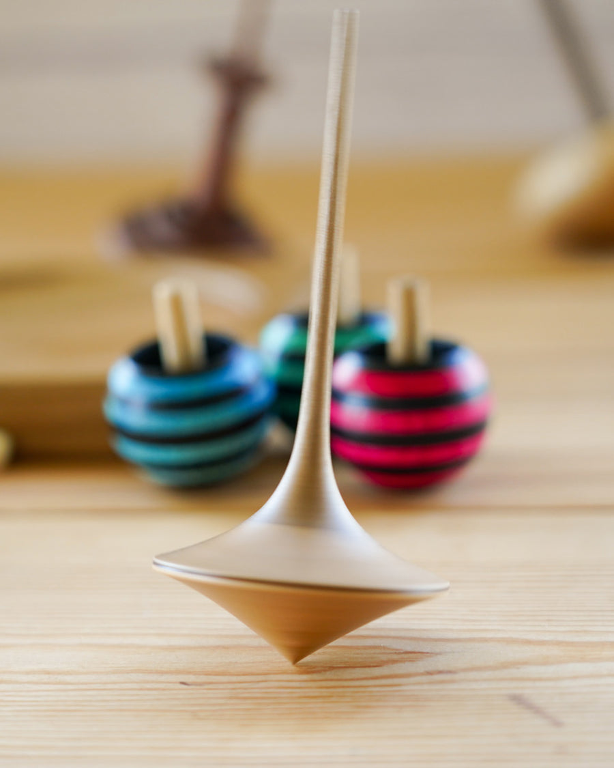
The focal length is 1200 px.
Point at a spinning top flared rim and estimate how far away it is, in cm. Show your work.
Pixel: (295, 585)
Endpoints: (154, 569), (447, 590)
Apparent size = √((447 − 154)² + (590 − 569)²) = 294 px
Actual size ≈ 3.8 cm
Depth = focal length × actual size / apparent size = 1200 × 3.8 / 294 = 15.5 cm
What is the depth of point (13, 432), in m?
0.25
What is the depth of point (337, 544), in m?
0.16
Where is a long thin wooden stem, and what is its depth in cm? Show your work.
Pixel: (327, 246)
Endpoints: (312, 467), (346, 12)
Apparent size = √((346 − 312)² + (467 − 12)²) = 456 px
Actual size ≈ 6.3 cm
Depth = focal length × actual size / apparent size = 1200 × 6.3 / 456 = 16.6 cm
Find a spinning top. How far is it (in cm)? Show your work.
Pixel: (305, 512)
Endpoints: (292, 659), (347, 14)
Apparent size = √((347 − 292)² + (659 − 14)²) = 647 px
Actual size ≈ 8.8 cm
Depth = focal length × actual size / apparent size = 1200 × 8.8 / 647 = 16.3 cm
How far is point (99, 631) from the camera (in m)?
0.18
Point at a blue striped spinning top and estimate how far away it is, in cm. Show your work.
Pixel: (188, 398)
Endpoints: (168, 281), (202, 484)
Apparent size = √((202 − 168)² + (484 − 281)²) = 206 px
Actual size ≈ 3.8 cm
Depth = focal length × actual size / apparent size = 1200 × 3.8 / 206 = 22.1 cm
